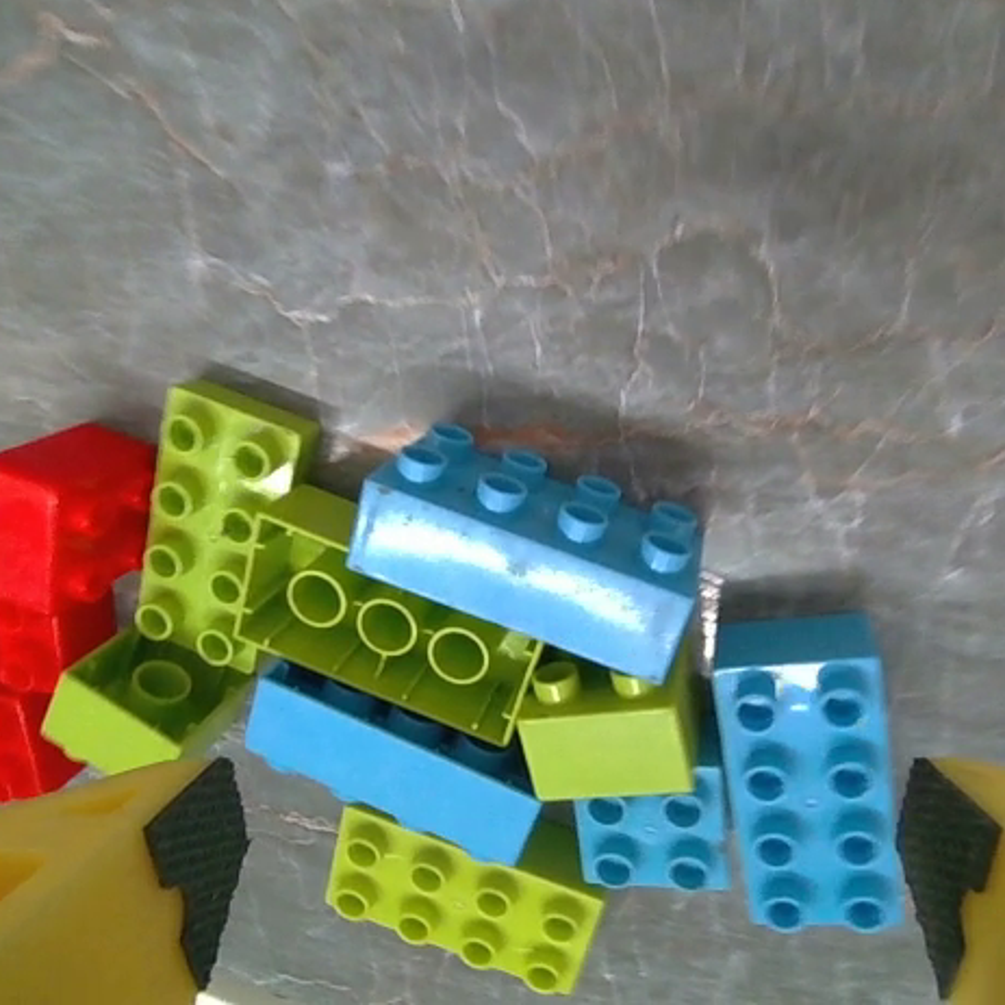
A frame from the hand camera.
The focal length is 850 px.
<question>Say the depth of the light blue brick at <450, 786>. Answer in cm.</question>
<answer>Around 17.3 centimeters.</answer>
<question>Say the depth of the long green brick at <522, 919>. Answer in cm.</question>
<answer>Around 19.6 centimeters.</answer>
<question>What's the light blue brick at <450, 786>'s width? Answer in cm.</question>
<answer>Around 2.0 centimeters, I'd say.</answer>
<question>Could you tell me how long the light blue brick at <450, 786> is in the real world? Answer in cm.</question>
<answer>Roughly 6.3 centimeters.</answer>
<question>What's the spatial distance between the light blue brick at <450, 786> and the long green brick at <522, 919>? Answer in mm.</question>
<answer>48 millimeters or so.</answer>
